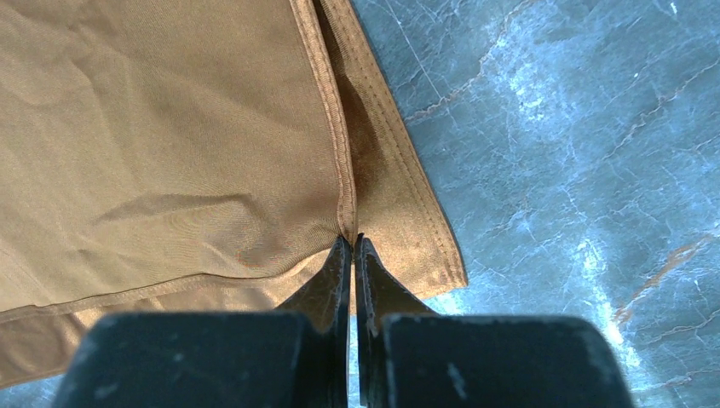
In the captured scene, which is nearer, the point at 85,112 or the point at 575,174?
the point at 575,174

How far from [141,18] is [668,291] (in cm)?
24.6

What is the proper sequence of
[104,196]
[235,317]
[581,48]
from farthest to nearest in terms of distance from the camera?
[104,196]
[581,48]
[235,317]

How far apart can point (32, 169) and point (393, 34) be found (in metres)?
0.197

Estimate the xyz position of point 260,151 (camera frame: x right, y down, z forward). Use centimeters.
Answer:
(-4.4, -2.3, 16.1)

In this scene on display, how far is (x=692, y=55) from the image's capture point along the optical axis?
117mm

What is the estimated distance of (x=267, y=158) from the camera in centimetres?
16.3

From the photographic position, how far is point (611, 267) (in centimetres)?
15.8

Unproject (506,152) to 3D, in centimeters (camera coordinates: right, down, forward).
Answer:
(5.7, -2.0, 14.2)

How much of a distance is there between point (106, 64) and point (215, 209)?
0.076 metres

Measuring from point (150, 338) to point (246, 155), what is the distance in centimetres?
13.9

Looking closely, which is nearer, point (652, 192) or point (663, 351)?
point (652, 192)

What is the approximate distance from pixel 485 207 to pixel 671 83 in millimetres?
73

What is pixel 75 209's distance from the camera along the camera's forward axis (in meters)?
0.198

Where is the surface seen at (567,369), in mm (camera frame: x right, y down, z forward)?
(18, 14, 31)

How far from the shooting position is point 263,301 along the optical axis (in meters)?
0.211

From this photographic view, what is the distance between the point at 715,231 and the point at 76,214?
0.984ft

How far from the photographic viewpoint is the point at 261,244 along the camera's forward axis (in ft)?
0.616

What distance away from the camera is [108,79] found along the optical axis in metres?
0.157

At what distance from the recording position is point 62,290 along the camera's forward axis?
0.237m

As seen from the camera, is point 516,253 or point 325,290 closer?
point 325,290

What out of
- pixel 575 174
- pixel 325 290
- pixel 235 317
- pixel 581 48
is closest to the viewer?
pixel 235 317

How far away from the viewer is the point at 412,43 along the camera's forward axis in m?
0.129
